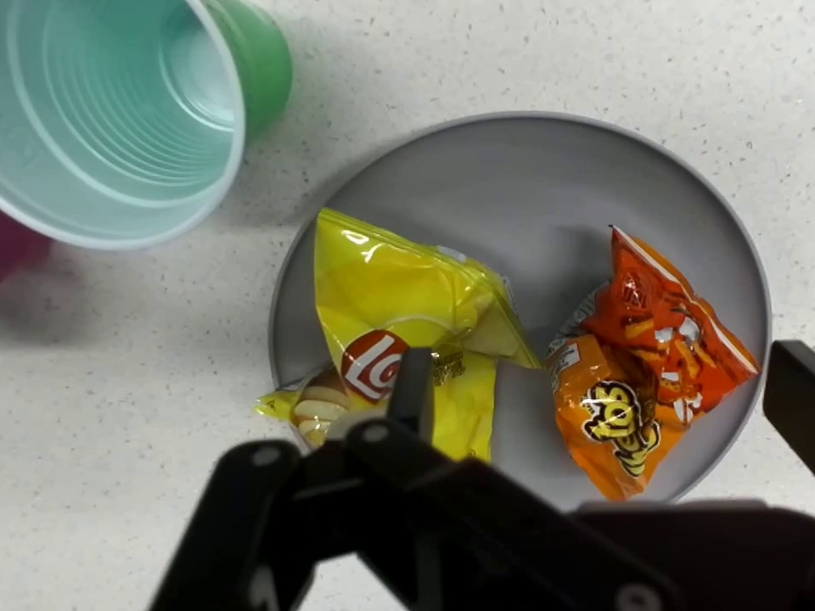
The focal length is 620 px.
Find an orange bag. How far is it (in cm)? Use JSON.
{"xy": [645, 366], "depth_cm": 28.0}
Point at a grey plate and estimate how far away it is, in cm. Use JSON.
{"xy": [506, 187], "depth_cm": 30.5}
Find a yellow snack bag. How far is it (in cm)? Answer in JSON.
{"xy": [407, 295], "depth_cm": 25.8}
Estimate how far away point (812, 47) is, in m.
0.282
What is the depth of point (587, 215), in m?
0.311
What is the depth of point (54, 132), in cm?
21.5
